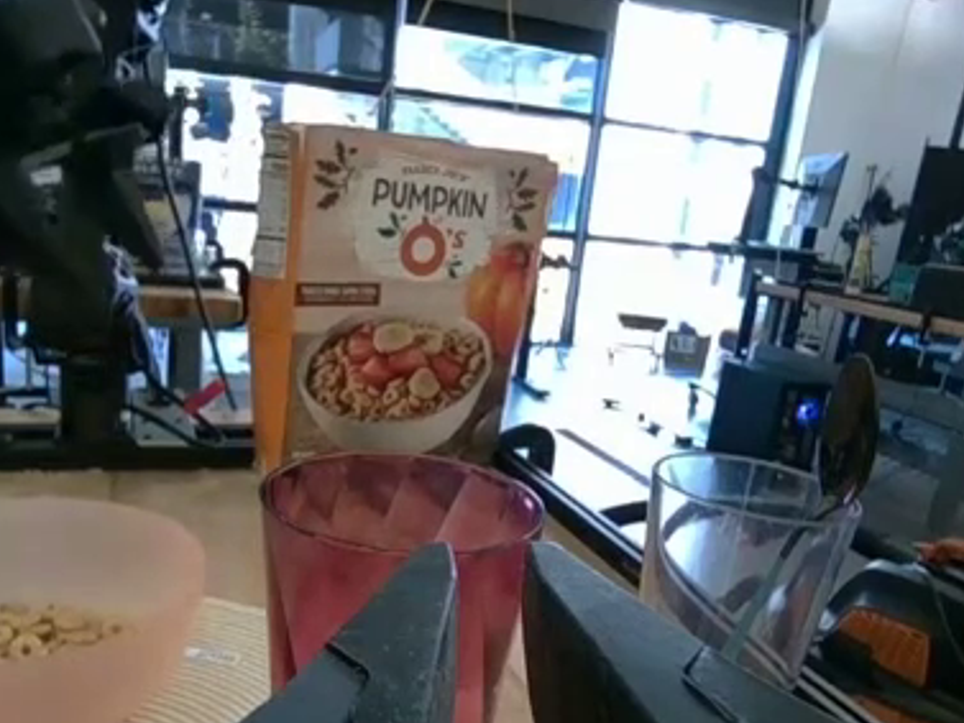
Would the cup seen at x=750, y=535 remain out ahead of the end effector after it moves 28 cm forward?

no

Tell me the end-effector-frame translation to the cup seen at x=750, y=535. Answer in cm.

Go 11.7 cm to the right, 8.7 cm down and 19.3 cm forward.

